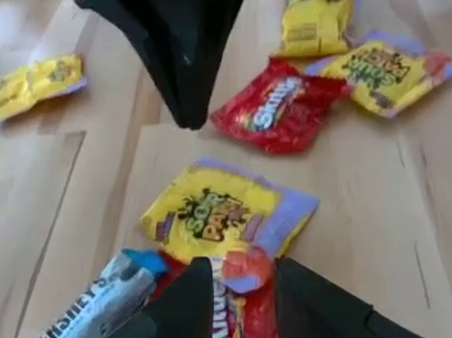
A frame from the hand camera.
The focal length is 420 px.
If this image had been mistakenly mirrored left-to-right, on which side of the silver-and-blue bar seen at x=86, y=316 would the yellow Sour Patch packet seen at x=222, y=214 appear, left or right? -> left
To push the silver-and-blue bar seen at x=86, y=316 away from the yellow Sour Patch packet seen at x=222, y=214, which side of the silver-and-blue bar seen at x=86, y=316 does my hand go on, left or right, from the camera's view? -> right
